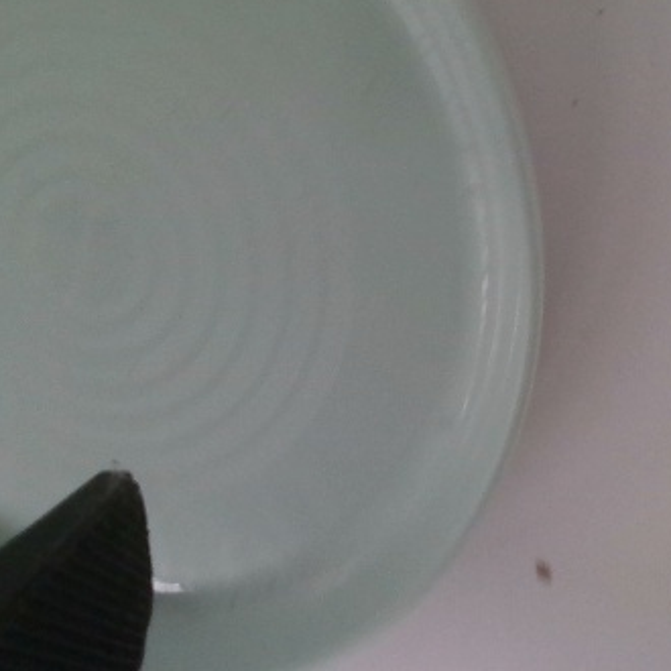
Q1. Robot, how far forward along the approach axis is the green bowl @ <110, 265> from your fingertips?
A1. About 0.096 meters.

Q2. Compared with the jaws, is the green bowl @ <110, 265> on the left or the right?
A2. Left.

